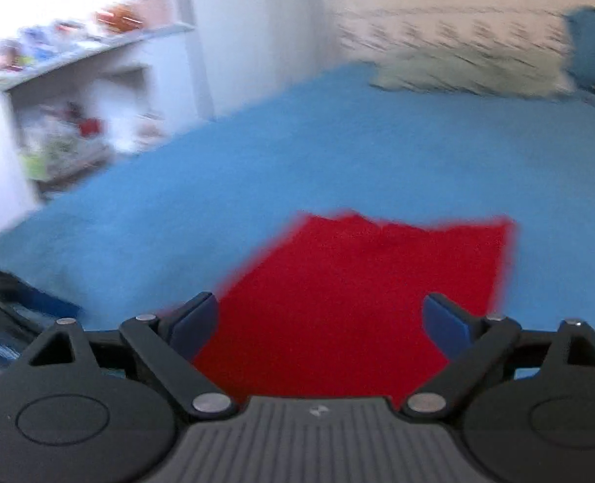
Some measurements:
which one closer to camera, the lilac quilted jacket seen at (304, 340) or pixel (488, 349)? I don't see any lilac quilted jacket in this image.
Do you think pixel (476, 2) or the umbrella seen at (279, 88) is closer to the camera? I can't spot any umbrella.
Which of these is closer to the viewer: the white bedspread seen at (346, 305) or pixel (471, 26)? I can't find the white bedspread in this picture.
